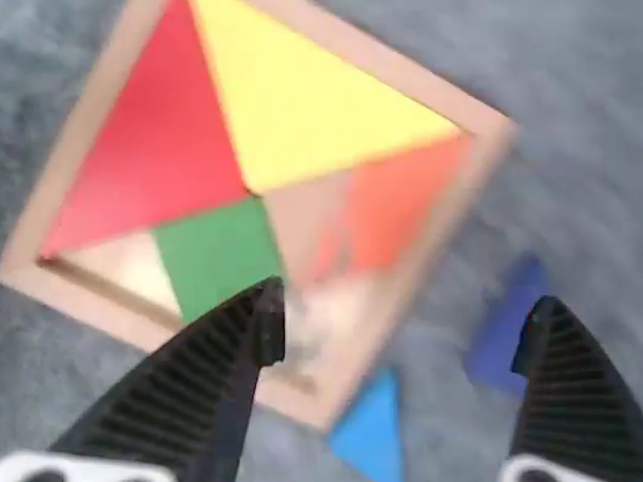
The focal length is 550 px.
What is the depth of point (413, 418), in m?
0.197
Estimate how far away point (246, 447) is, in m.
0.197
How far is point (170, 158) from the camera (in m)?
0.174
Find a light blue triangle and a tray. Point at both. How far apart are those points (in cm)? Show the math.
Light blue triangle: pixel (368, 429), depth: about 19.0 cm
Tray: pixel (85, 109), depth: about 17.1 cm
Offset across the image: about 14.0 cm
Depth offset = 19.0 - 17.1 = 1.9 cm
Distance = sqrt(offset across the image^2 + depth offset^2) = sqrt(14.0^2 + 1.9^2) = 14.1 cm
